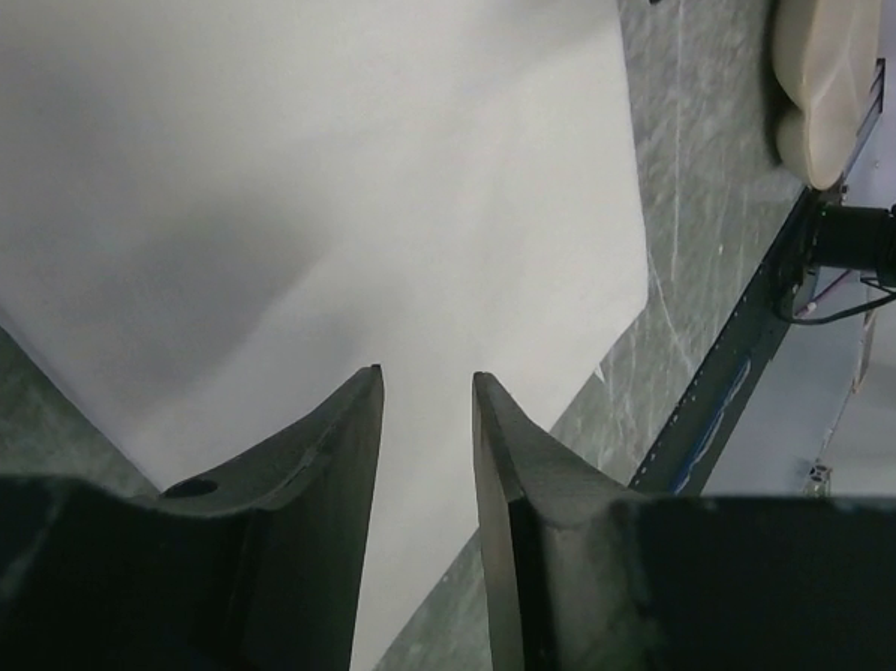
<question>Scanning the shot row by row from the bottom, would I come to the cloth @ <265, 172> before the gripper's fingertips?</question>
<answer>No.</answer>
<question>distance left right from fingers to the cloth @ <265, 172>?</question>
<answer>Left 5cm.</answer>
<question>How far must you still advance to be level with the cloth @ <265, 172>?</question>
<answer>7cm.</answer>
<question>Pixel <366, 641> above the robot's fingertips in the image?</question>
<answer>No.</answer>
